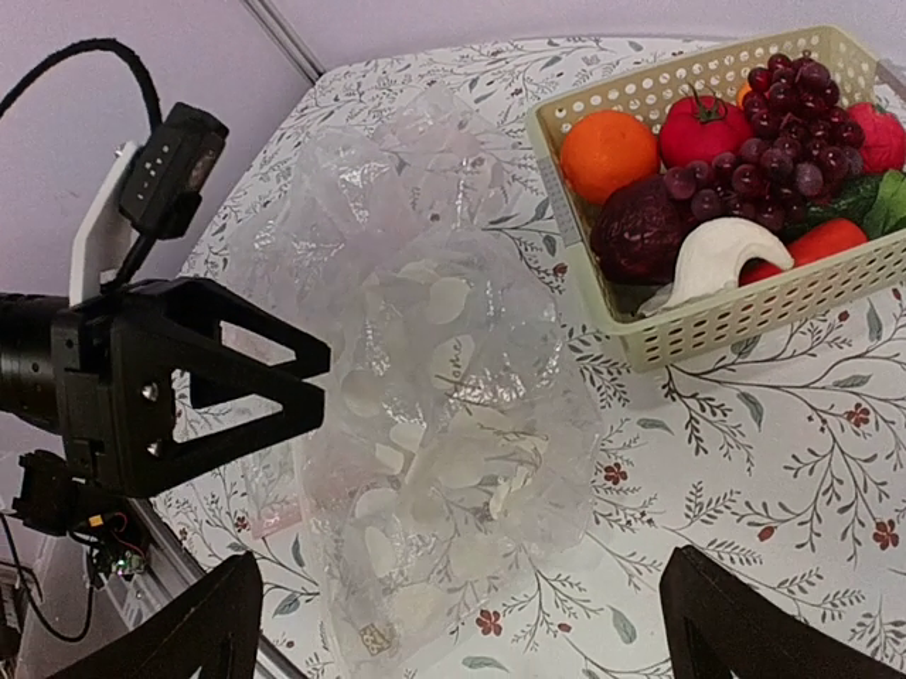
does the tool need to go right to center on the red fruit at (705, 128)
Yep.

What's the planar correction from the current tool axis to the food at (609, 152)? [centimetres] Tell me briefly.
Shift 10.7 cm right and 7.3 cm up.

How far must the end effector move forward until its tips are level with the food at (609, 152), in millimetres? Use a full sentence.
The fingertips would draw even with the food at (609, 152) after a forward move of 270 mm.

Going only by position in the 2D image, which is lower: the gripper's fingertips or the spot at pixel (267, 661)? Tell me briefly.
In the 2D image, the spot at pixel (267, 661) appears lower than the gripper's fingertips.

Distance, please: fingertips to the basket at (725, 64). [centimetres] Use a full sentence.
Right now, the basket at (725, 64) is 39.7 cm from the gripper tips.

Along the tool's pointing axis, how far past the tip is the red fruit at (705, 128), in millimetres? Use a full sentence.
Measured along the approach axis, the fingertips are short of the red fruit at (705, 128) by 250 mm.

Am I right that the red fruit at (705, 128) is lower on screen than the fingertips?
Nope.

